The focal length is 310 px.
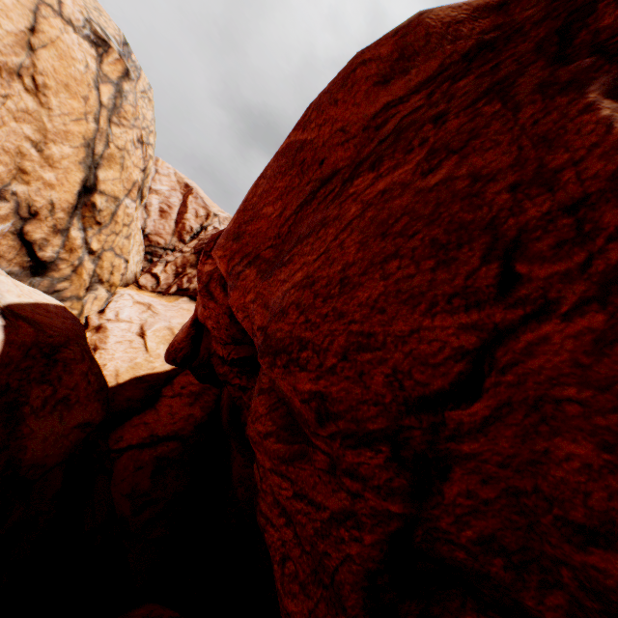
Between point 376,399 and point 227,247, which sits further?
point 227,247

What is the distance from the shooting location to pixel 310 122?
4.93 m

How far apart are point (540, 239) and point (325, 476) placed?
353cm

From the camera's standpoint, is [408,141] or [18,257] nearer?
[408,141]

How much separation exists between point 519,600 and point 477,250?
120 inches

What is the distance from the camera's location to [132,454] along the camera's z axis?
17.5 metres

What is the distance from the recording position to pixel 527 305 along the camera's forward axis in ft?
8.21

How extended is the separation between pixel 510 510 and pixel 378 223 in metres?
3.04

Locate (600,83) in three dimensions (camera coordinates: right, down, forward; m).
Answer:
(2.65, -2.05, 2.81)

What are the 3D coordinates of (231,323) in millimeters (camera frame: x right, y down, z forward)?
(-1896, 365, 7535)

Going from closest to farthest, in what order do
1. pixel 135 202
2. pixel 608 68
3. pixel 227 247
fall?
pixel 608 68, pixel 227 247, pixel 135 202

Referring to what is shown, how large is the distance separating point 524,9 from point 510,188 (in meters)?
3.39

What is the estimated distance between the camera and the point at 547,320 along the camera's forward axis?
7.93ft

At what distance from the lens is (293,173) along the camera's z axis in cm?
502

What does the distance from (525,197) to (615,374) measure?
1568 mm

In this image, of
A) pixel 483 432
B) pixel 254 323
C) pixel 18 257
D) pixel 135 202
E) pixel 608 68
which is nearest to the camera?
pixel 483 432

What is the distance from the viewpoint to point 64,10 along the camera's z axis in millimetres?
14609

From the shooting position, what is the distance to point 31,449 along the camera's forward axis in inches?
231

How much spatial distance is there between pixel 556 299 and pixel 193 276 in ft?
89.4

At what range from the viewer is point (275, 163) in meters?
5.52

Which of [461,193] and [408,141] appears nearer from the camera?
[461,193]

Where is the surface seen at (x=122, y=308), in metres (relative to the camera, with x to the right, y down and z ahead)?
(-13.22, -0.03, 21.86)

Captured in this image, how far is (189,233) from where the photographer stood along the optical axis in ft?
119
